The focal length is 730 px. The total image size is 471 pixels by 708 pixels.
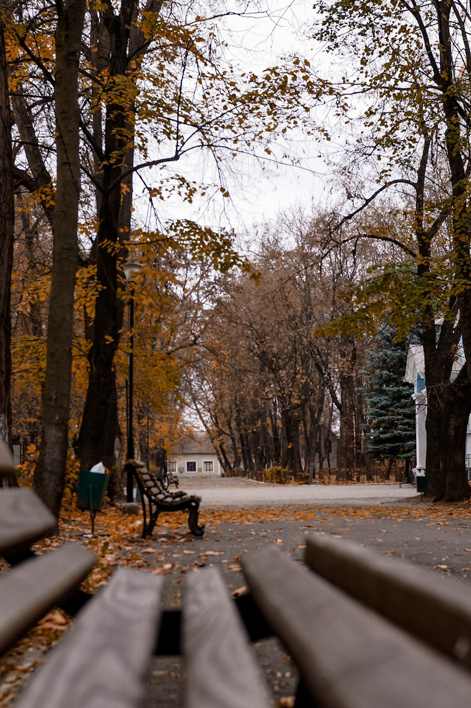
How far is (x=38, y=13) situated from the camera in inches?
477

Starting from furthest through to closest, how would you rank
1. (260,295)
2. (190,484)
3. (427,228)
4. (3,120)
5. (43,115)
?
(190,484), (260,295), (427,228), (43,115), (3,120)

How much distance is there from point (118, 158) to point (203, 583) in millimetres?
12460

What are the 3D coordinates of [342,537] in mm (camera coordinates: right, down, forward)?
(1324, 2280, 8977)

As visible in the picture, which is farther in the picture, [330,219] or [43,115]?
[330,219]

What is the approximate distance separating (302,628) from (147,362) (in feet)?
52.0

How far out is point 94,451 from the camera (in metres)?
13.5

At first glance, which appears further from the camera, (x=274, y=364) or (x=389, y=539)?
(x=274, y=364)

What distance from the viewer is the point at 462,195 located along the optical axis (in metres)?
13.6

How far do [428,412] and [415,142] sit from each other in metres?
6.96

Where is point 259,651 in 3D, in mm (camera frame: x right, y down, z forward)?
(134, 1680, 4044)

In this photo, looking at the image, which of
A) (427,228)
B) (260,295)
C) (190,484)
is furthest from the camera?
(190,484)

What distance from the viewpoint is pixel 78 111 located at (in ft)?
32.3

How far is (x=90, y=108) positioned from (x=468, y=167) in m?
8.08

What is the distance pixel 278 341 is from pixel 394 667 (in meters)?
33.3

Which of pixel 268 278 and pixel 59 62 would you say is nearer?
pixel 59 62

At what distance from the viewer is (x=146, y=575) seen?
2.32 meters

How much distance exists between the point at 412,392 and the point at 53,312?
27542mm

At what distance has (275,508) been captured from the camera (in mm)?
15026

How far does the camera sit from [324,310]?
114ft

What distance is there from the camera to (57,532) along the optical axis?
8899 millimetres

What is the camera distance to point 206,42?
1233cm

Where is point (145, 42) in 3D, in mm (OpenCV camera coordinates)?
(-1770, -6107, 14416)
